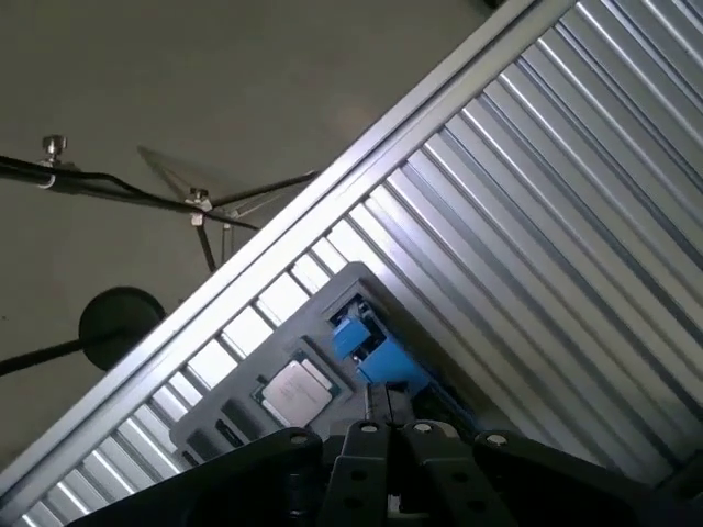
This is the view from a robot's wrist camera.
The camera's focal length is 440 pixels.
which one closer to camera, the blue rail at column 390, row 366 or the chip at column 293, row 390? That would be the blue rail.
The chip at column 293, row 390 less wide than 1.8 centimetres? no
